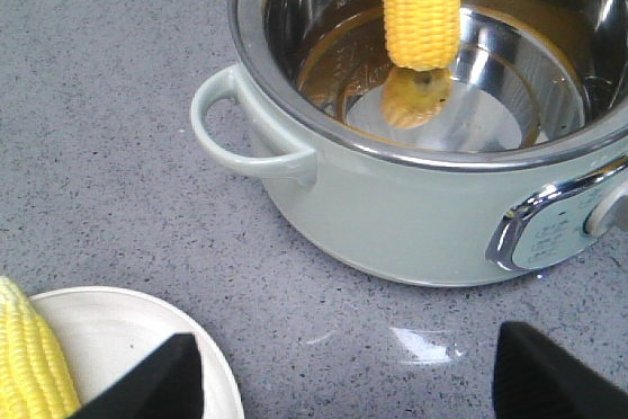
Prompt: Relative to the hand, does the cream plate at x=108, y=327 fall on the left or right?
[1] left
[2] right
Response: 1

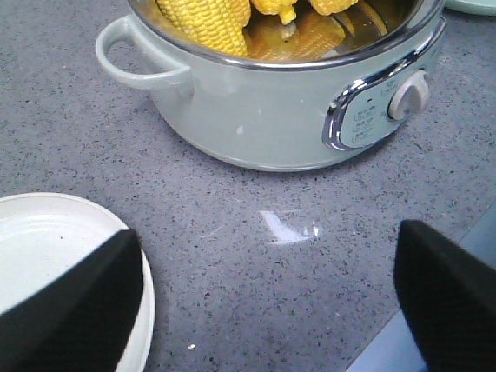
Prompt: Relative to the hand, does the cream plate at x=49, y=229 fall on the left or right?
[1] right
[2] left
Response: 2

